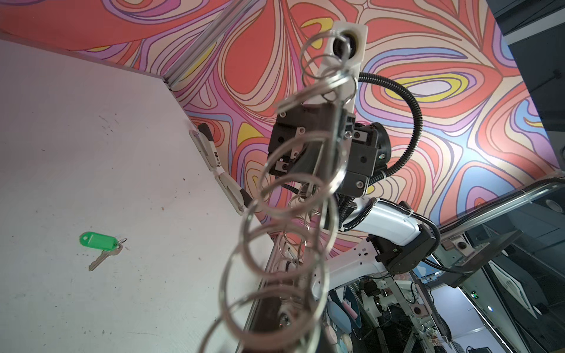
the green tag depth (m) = 0.319
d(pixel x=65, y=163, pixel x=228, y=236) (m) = 0.371
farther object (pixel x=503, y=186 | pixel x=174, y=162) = pixel x=503, y=186
